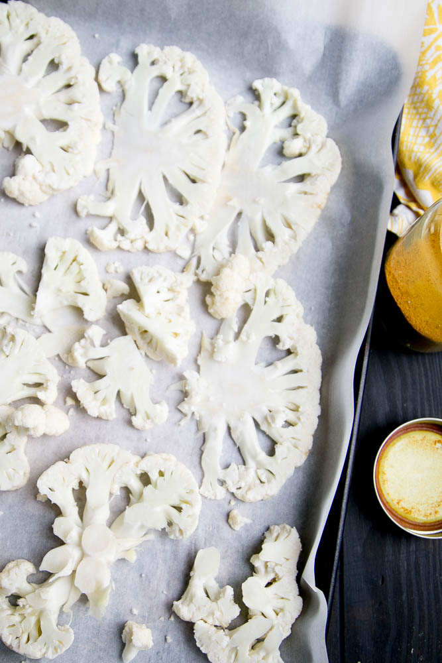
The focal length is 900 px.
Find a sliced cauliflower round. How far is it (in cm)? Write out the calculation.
Pixel: (256, 394)
Edge pixels: (238, 497), (274, 280)
Apparent size = √((274 − 238)² + (497 − 280)²) = 220 px
True size ≈ 14.5 cm
Depth = focal length × true size ÷ apparent size = 900 × 14.5 ÷ 220 = 59.3 cm
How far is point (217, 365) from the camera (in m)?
0.597
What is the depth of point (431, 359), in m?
0.655
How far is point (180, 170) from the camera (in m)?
0.611
